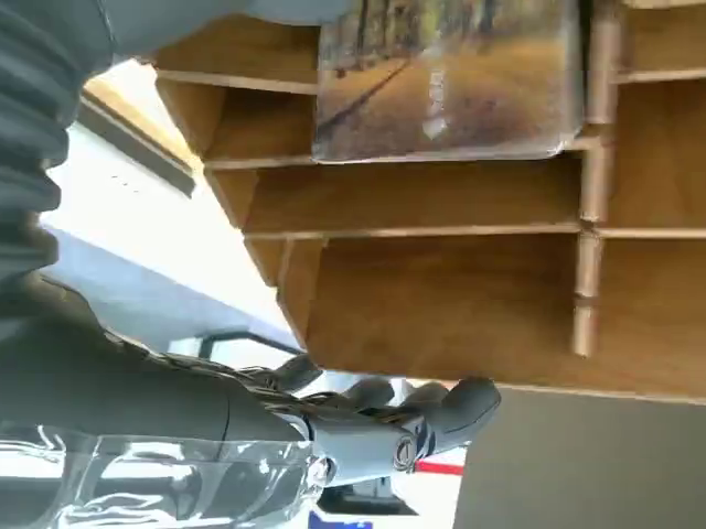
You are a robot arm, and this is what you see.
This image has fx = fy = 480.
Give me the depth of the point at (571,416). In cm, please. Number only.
29.7
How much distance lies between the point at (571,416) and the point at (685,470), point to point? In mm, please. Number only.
66
